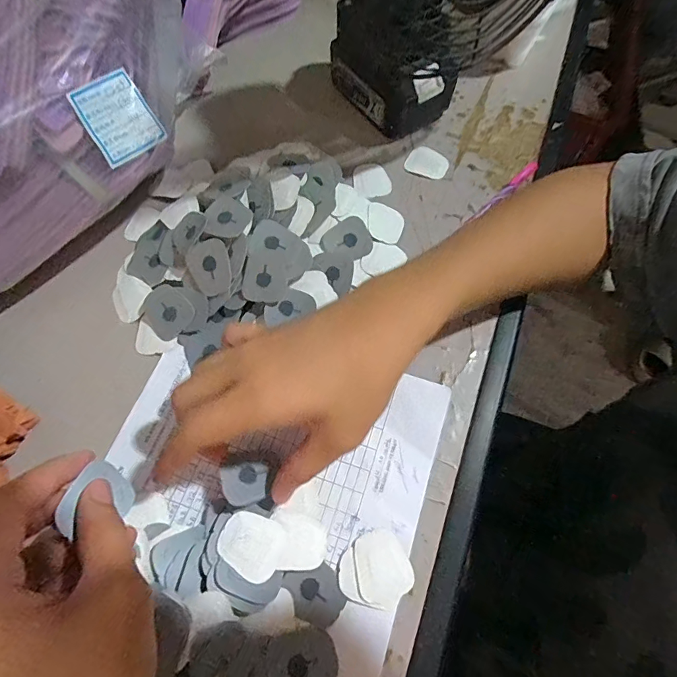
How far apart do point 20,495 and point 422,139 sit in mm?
407

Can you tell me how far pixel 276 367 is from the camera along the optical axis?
0.730ft

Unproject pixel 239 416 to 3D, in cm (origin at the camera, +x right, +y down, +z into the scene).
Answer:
(-5.0, 3.9, 21.7)

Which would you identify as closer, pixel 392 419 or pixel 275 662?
pixel 275 662

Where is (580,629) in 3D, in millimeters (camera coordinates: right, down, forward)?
(196, 235, 346)

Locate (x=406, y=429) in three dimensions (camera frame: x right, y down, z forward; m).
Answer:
(0.047, 0.063, 0.295)

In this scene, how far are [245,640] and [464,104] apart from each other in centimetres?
48.4

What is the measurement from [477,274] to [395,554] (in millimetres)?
183

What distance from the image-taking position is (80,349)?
0.429 m

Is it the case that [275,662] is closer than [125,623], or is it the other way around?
[125,623]

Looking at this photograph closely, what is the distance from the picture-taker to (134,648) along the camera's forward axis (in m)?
0.162

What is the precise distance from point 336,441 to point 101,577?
11.9cm

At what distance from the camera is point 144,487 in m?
0.277

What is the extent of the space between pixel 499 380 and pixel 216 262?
24.2 cm

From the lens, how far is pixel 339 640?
0.810ft

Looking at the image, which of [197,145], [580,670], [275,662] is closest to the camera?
[275,662]

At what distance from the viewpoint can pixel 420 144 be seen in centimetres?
40.8

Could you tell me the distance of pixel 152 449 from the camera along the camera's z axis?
28.9 cm

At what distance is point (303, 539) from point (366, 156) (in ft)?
1.082

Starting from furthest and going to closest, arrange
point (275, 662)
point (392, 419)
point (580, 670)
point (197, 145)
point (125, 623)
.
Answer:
point (197, 145), point (580, 670), point (392, 419), point (275, 662), point (125, 623)

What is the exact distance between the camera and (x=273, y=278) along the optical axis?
31.6 cm

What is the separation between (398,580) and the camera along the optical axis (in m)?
0.256

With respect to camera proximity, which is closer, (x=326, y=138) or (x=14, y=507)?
(x=14, y=507)
